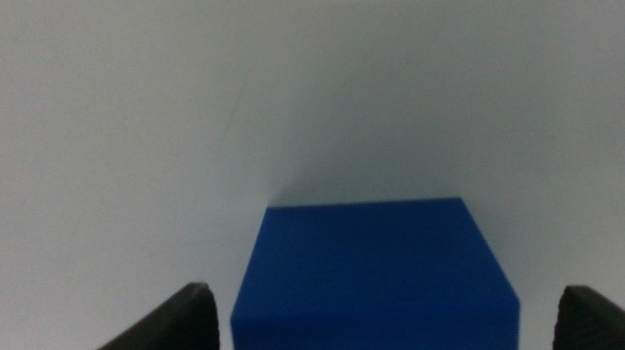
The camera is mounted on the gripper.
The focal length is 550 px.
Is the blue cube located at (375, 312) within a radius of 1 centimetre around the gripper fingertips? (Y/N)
N
